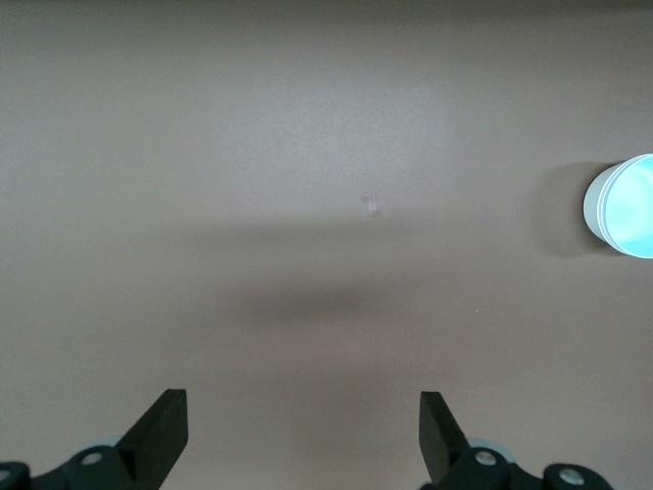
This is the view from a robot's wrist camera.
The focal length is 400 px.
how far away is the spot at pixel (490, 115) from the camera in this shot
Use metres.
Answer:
approximately 0.483 metres
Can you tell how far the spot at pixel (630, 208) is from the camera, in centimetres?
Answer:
approximately 49.2 centimetres
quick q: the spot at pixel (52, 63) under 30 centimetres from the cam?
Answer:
no
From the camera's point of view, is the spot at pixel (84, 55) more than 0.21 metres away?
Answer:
yes
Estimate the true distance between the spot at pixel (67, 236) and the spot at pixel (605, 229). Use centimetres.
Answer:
approximately 67.2 centimetres
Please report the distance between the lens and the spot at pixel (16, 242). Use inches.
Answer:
approximately 19.8 inches
